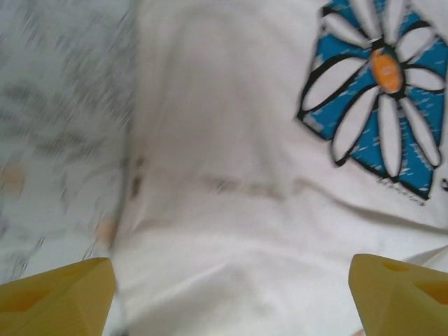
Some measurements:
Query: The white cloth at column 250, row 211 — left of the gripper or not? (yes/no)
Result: no
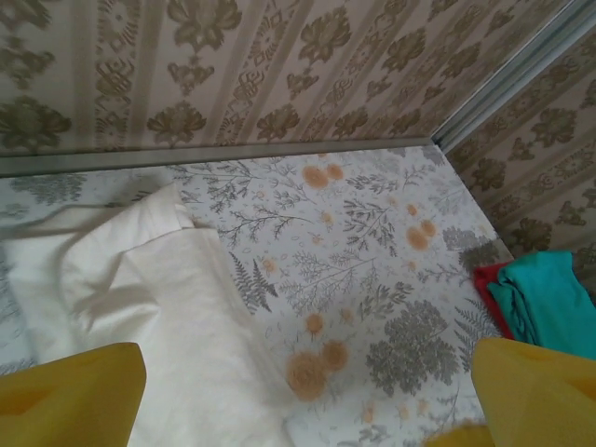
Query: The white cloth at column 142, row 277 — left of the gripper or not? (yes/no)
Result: yes
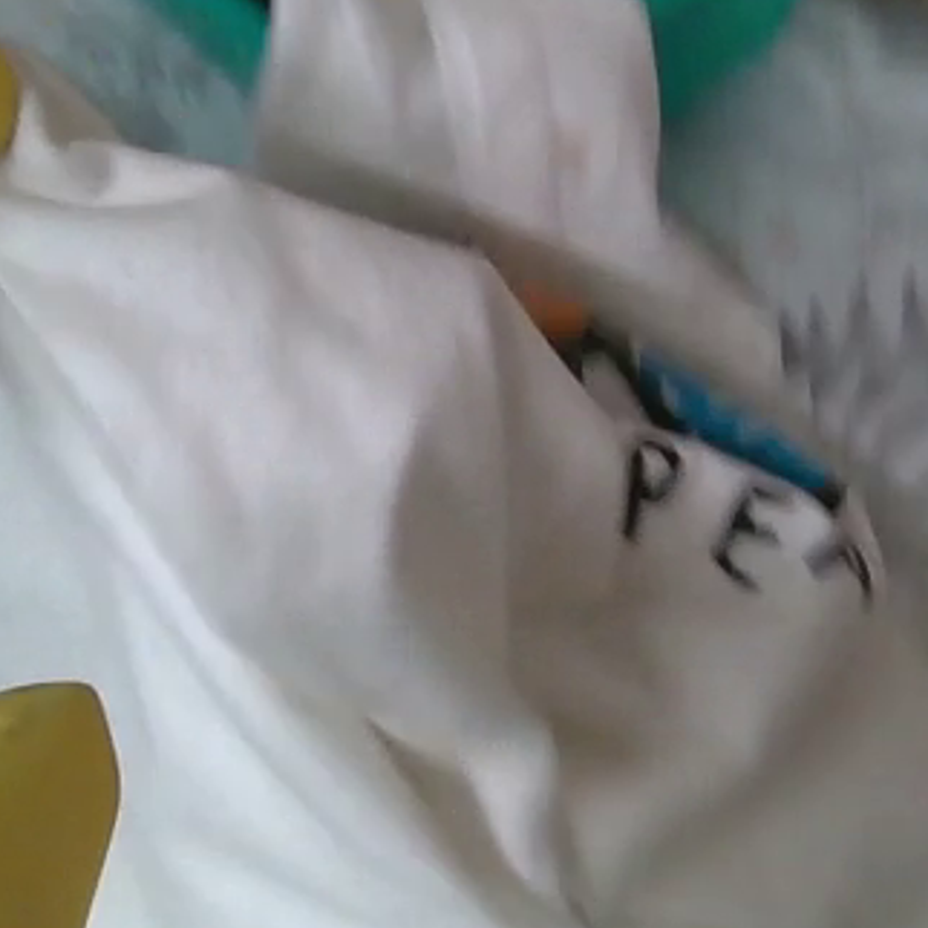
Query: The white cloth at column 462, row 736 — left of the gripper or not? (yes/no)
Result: yes
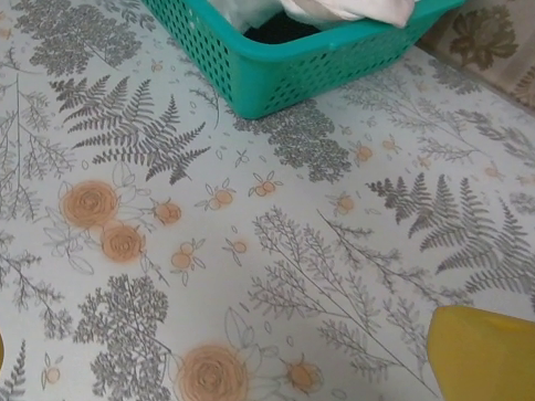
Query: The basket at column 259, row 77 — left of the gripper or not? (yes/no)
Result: no
